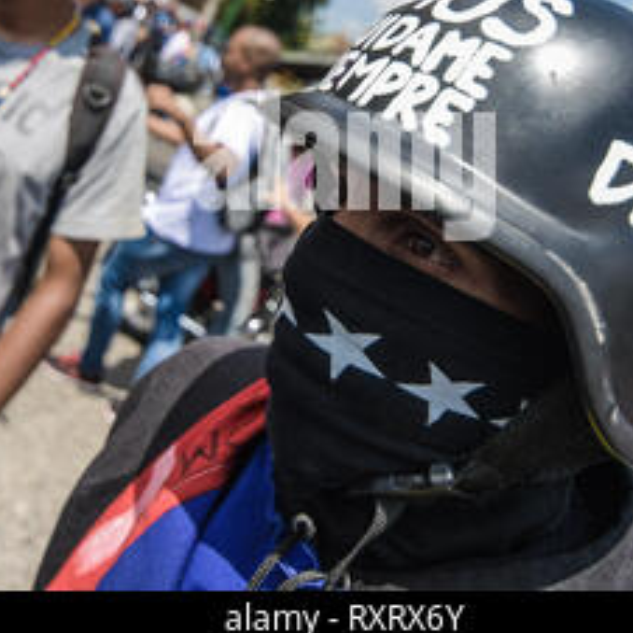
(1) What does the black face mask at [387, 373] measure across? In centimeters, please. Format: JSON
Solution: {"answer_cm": 17.9}
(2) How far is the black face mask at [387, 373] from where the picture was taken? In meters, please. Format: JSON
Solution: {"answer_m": 0.533}
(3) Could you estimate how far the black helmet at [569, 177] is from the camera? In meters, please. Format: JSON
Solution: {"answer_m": 0.522}
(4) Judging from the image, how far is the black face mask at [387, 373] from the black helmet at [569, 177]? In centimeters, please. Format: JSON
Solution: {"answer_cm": 16.1}
